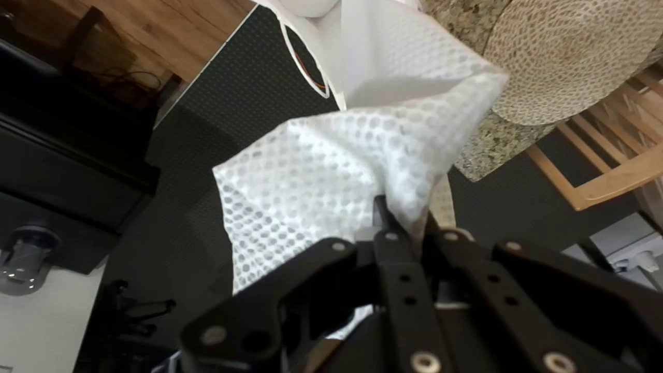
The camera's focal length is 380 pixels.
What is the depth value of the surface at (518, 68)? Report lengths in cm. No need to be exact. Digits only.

77

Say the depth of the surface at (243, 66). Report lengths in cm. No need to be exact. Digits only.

162

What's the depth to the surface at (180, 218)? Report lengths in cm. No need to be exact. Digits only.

212

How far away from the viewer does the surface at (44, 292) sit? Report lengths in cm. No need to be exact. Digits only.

108

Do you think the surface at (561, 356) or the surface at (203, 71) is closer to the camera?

surface at (561, 356)

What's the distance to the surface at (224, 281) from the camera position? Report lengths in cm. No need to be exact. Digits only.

256

